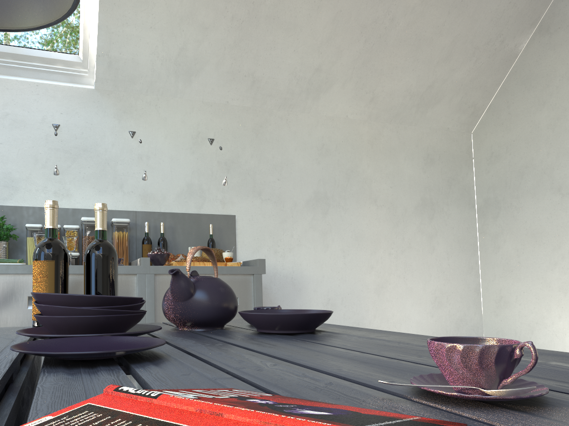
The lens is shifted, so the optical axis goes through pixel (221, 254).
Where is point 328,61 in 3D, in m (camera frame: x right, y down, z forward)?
(0.83, -1.50, 3.78)

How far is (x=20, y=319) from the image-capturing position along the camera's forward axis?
2737mm

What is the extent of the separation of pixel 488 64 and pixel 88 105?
332 centimetres

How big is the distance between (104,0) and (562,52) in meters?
3.46

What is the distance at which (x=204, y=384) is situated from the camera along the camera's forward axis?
55 cm

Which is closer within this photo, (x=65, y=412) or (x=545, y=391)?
(x=65, y=412)

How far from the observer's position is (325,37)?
11.9ft

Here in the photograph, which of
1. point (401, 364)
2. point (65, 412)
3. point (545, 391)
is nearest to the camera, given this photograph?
point (65, 412)

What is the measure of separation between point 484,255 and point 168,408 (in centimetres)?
480

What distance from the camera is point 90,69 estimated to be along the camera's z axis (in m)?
3.49

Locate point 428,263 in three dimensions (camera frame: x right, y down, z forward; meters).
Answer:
(1.82, 0.08, 4.33)

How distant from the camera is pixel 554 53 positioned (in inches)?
151

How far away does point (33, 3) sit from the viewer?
44.5 inches

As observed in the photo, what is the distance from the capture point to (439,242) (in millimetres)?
4388

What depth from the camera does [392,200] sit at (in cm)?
426

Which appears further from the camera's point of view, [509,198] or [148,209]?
[509,198]

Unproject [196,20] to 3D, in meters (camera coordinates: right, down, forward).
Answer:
(-0.18, -1.61, 3.35)

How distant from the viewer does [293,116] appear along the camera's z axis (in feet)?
13.2

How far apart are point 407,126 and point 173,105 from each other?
2147 millimetres

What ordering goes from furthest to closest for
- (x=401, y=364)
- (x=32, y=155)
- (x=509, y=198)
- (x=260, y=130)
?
(x=509, y=198) > (x=260, y=130) > (x=32, y=155) > (x=401, y=364)

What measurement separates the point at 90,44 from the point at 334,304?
2.68 meters

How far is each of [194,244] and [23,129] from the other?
55.9 inches

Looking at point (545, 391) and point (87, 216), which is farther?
point (87, 216)
